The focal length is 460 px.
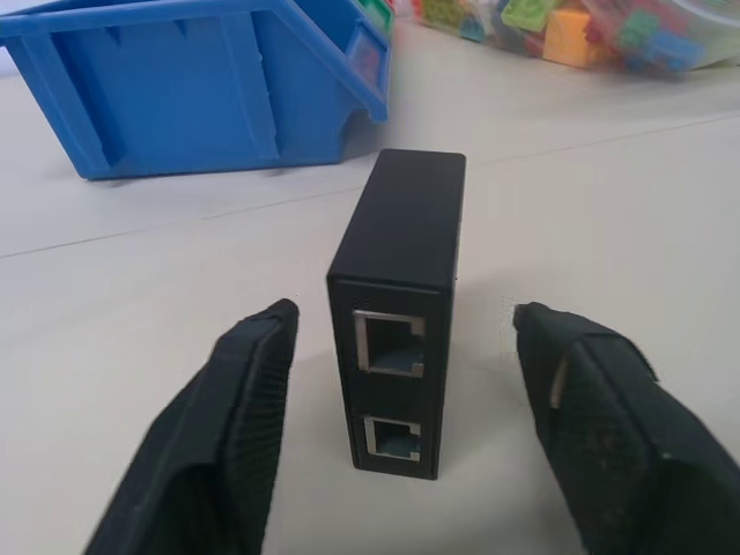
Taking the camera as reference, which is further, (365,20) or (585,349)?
(365,20)

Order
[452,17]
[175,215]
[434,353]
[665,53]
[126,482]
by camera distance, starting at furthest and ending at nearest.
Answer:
[452,17]
[665,53]
[175,215]
[434,353]
[126,482]

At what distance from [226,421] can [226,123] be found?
0.20 metres

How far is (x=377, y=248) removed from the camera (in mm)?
85

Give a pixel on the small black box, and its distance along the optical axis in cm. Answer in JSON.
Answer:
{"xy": [398, 301], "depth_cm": 7.8}

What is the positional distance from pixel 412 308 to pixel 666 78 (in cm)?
32.7

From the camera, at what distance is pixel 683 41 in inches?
11.02

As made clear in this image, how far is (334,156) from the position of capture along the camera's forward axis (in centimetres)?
23.8

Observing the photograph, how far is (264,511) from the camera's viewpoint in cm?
7.2

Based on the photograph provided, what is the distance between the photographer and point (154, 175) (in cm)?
25.1

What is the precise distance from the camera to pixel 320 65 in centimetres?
20.6

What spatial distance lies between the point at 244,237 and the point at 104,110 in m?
0.11

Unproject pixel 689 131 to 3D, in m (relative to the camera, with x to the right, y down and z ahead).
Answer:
(0.172, -0.080, 0.241)

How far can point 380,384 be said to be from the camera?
3.62 inches

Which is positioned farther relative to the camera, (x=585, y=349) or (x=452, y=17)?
(x=452, y=17)

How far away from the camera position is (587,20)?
302mm

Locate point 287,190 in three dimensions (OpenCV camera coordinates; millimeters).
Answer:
(-41, -45, 229)

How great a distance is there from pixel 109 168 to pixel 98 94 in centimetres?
3.7
